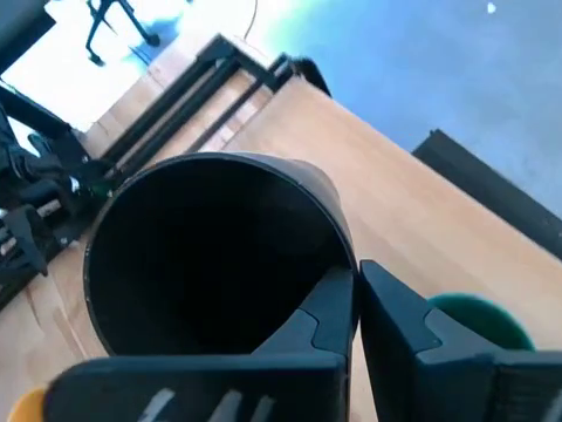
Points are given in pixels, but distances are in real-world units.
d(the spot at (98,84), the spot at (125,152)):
169 centimetres
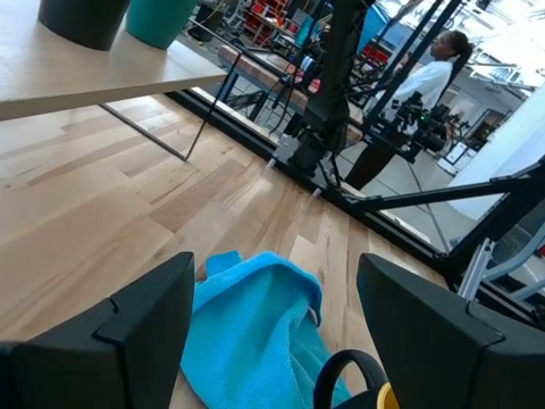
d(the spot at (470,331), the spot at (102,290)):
30 centimetres
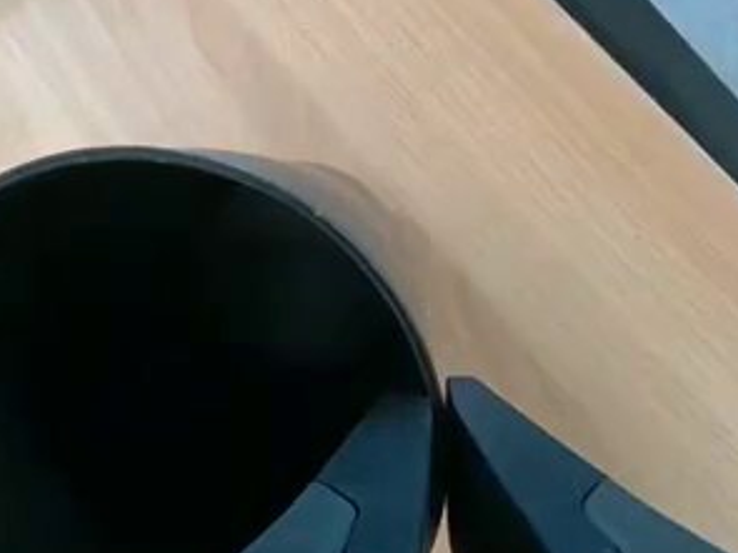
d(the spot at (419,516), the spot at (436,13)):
21 centimetres
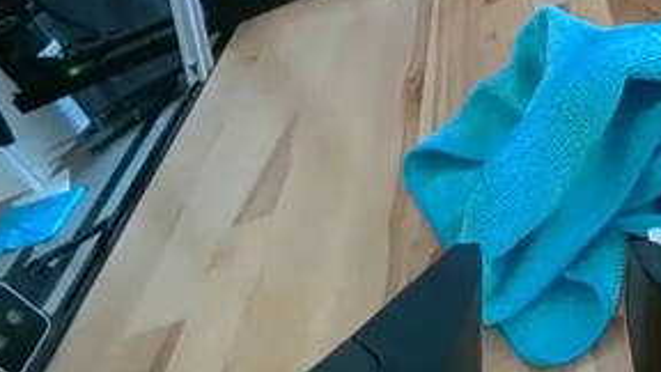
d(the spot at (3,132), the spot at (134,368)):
292 centimetres
